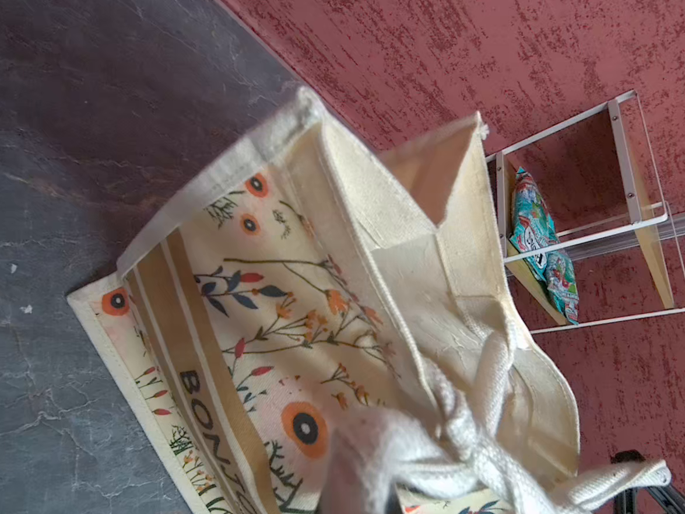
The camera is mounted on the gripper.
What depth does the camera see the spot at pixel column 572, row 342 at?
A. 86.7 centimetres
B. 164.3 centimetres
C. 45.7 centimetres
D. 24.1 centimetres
A

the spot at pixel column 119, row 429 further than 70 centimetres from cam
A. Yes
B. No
B

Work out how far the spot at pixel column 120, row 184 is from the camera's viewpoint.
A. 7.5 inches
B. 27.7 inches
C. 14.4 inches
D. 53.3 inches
C

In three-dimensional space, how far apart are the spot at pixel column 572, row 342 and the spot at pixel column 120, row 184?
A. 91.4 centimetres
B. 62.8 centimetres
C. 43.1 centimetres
A

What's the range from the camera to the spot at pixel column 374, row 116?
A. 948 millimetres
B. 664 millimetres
B

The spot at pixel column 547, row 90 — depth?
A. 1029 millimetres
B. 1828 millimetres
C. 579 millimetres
C

